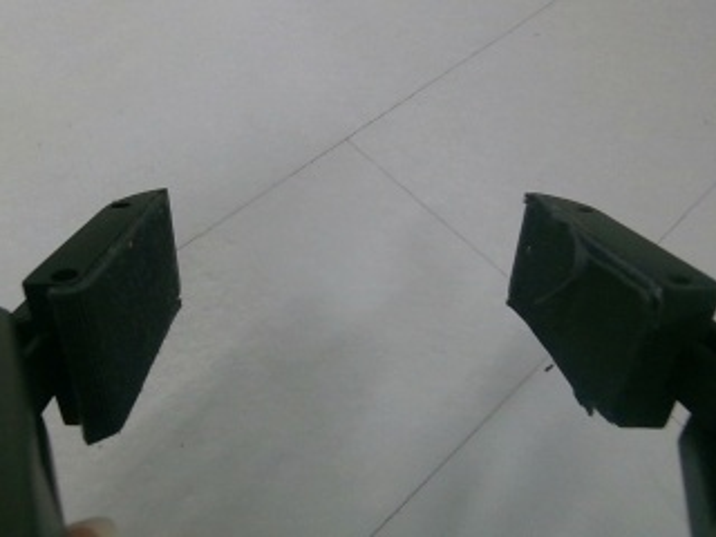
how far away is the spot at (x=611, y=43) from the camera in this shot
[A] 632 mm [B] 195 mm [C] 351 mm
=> [B] 195 mm
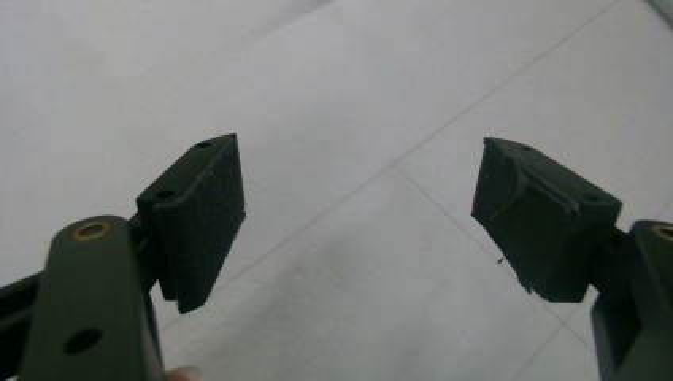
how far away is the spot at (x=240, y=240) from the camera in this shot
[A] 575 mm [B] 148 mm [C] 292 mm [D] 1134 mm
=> [B] 148 mm
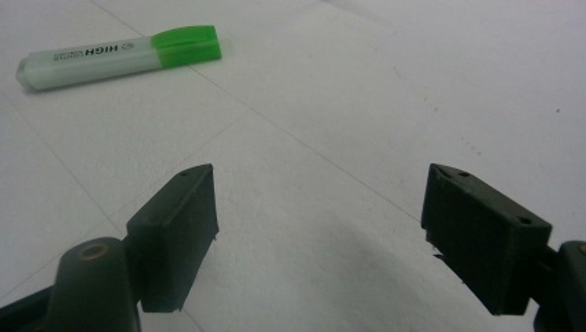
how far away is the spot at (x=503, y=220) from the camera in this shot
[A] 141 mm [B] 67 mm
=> [B] 67 mm
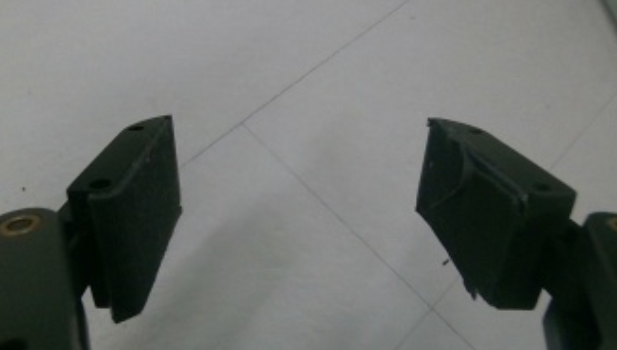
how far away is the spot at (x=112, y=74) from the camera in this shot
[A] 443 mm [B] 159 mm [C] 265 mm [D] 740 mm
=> [B] 159 mm
